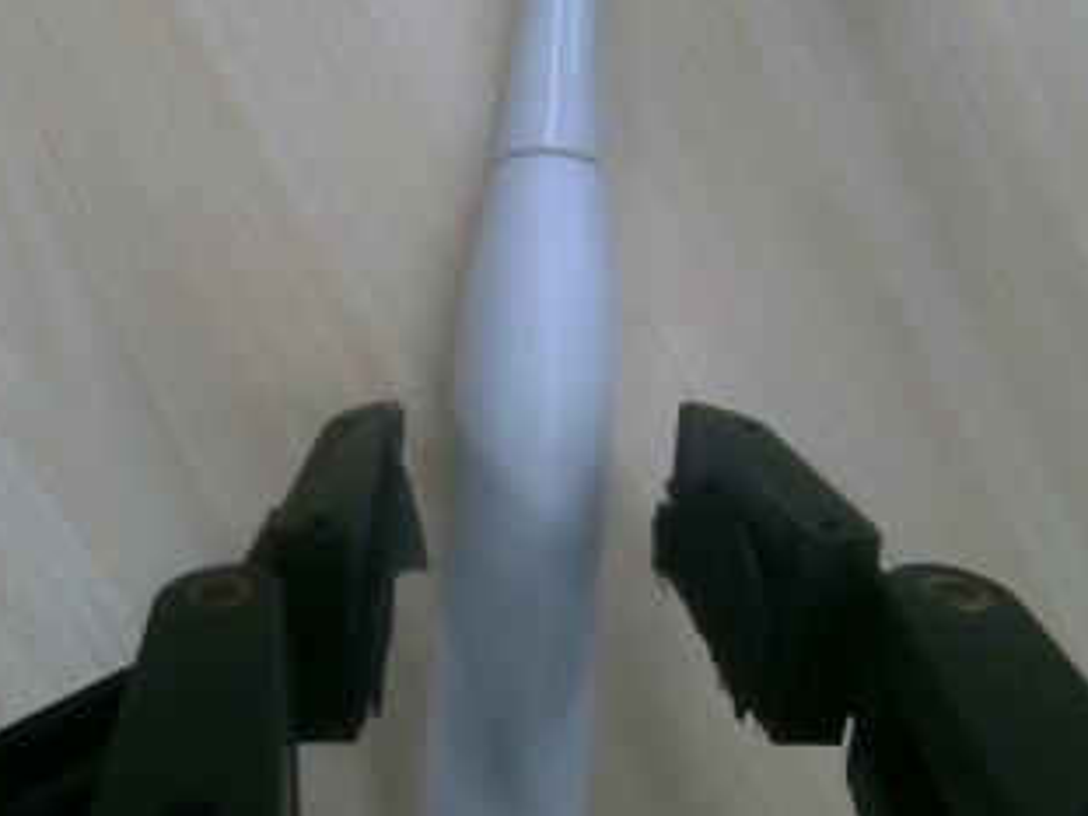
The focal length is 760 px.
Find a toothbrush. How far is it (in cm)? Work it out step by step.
Pixel: (533, 365)
Endpoints: (451, 405), (608, 416)
Apparent size = sqrt((608 - 451)^2 + (416 - 405)^2) = 157 px
True size ≈ 2.4 cm
Depth = focal length * true size / apparent size = 760 * 2.4 / 157 = 11.6 cm
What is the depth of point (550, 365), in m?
0.111
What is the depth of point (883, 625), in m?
0.065
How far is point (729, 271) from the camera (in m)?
0.132
